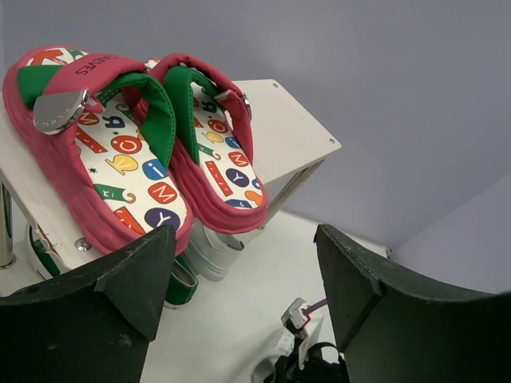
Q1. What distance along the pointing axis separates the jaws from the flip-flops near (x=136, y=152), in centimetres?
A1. 11.4 centimetres

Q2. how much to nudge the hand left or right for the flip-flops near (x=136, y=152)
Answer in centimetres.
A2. Left by 9.7 centimetres

